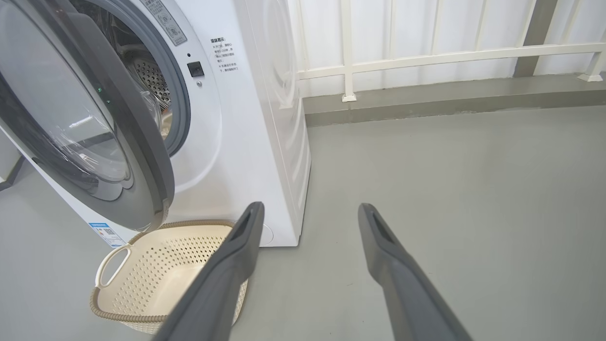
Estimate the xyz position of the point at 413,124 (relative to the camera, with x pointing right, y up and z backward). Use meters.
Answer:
(0.463, 0.191, -0.992)

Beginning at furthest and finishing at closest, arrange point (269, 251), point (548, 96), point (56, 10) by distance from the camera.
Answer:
point (548, 96)
point (269, 251)
point (56, 10)

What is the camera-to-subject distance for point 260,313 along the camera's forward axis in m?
0.485

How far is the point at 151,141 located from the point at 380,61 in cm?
107.4

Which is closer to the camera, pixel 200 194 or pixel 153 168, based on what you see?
pixel 153 168

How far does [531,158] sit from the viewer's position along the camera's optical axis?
0.711 m

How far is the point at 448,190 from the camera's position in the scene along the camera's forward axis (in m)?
0.669

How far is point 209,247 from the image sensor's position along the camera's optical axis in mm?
578

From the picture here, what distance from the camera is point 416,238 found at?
0.567 m

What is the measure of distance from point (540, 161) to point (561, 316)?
0.500 meters

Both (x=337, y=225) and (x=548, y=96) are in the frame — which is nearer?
(x=337, y=225)

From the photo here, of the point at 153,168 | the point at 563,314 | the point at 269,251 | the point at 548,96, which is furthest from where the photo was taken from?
the point at 548,96

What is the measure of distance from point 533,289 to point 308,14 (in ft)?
3.777

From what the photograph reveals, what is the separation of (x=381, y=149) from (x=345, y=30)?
0.548 meters

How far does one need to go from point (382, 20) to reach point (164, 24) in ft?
3.193

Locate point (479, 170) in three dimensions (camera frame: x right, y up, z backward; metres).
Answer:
(0.536, -0.001, -0.711)

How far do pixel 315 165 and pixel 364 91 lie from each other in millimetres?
592

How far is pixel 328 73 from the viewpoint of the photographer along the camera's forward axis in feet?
3.627

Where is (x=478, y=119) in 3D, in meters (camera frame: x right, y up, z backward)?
(0.715, 0.210, -0.952)

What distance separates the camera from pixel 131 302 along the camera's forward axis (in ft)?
1.653

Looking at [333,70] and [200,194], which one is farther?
[333,70]

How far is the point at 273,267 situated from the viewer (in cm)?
56.7

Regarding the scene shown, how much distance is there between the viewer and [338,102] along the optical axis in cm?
114.3
